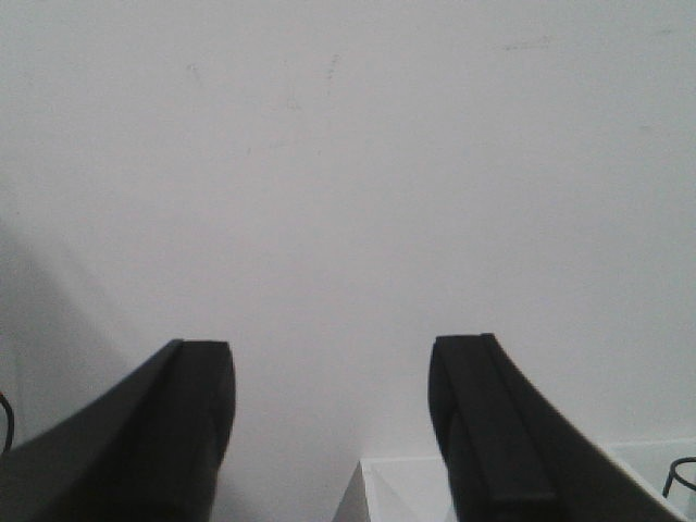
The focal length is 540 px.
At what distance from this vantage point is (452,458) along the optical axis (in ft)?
0.31

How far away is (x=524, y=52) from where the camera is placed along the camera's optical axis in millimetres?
666

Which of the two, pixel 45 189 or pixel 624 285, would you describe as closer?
pixel 45 189

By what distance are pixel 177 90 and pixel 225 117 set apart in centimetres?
6.5

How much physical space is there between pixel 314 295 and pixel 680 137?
0.51 meters

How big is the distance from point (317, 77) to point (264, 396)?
410 millimetres

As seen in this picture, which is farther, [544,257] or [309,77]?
[544,257]

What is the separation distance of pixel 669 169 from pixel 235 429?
646 millimetres

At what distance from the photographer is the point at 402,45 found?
65.8cm

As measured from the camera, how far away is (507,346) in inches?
27.51

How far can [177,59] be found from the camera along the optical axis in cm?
65.0

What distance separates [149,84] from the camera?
2.141 ft

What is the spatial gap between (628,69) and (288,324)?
1.750ft

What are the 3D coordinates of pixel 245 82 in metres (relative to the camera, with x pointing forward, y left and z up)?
(0.656, 0.114, 0.194)

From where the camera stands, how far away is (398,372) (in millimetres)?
707

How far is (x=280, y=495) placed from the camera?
0.71m

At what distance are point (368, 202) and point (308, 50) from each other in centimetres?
20.0

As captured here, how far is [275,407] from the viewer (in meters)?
0.70

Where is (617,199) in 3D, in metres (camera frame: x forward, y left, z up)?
(0.698, -0.358, 0.054)

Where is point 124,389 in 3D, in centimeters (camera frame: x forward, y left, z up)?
(9.2, 3.6, -2.5)
